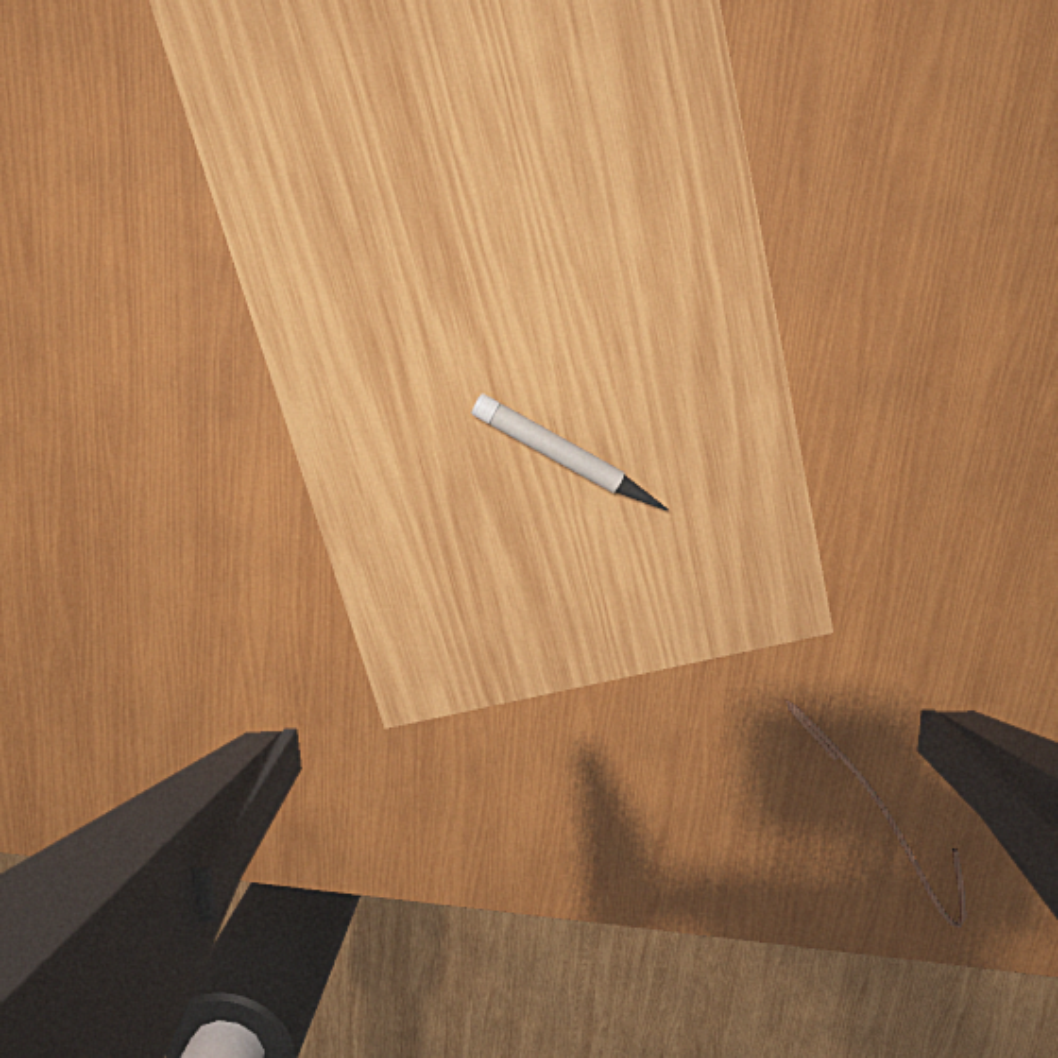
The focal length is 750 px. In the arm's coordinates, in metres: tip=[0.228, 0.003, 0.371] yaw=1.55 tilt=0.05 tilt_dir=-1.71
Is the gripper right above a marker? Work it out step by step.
Marker: pixel (560, 450)
Where the gripper would land: (581, 471)
Offset right in the image ≈ -0.011 m
Offset up in the image ≈ 0.011 m
Image right, in the arm's axes = (cos(yaw), sin(yaw)) = (cos(1.55), sin(1.55)) = (0.021, 1.000)
Image up, in the arm's axes = (-sin(yaw), cos(yaw)) = (-1.000, 0.021)
Move = offset right * image right + offset up * image up = -0.011 * (0.021, 1.000) + 0.011 * (-1.000, 0.021) = (-0.011, -0.011) m
Target = tip + move = (0.228, 0.003) + (-0.011, -0.011) = (0.217, -0.008) m
Length of the move = sqrt((-0.011)^2 + (-0.011)^2) = 0.016 m
Lined up (within 0.02 m)? 0.016 < 0.02, so yes
